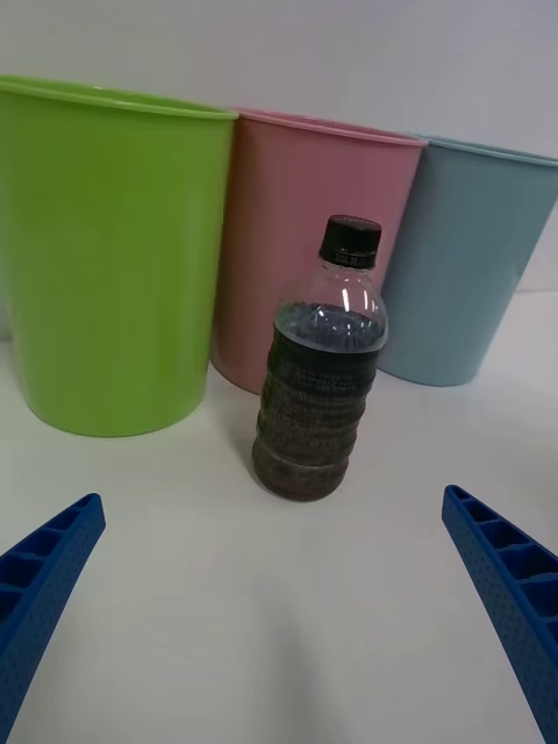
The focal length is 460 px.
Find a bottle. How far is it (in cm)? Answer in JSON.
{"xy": [322, 357], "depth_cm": 25.4}
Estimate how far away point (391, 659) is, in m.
0.225
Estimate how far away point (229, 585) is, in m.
0.251
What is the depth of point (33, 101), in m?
0.220
